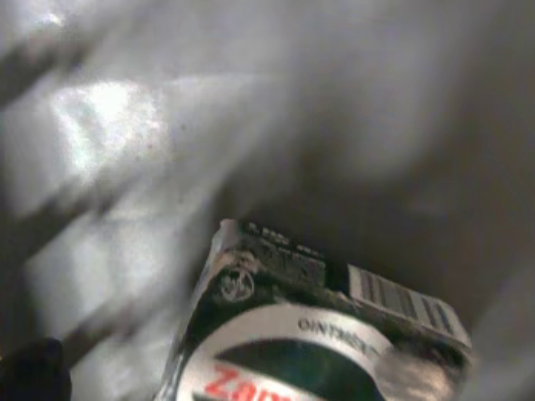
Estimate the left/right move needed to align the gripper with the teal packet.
Right 5 mm.
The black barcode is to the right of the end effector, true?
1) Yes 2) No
1)
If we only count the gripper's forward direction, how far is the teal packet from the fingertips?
8 mm.
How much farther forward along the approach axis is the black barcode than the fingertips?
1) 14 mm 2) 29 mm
2)
